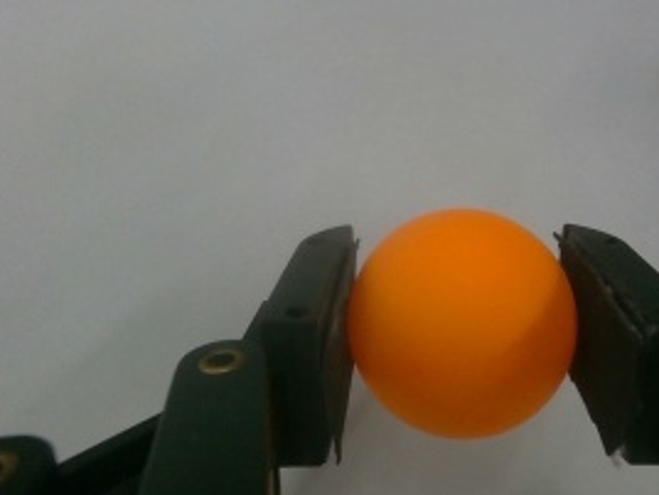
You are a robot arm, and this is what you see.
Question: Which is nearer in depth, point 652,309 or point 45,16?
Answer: Point 652,309 is nearer the lens.

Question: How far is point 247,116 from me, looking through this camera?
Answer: 17.9 centimeters or so.

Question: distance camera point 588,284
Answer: Estimated at 7.2 centimeters.

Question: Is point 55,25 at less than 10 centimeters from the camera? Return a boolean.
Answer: false

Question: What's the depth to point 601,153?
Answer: The depth is 18.8 centimeters.

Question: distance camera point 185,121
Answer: Its depth is about 17.5 centimeters.

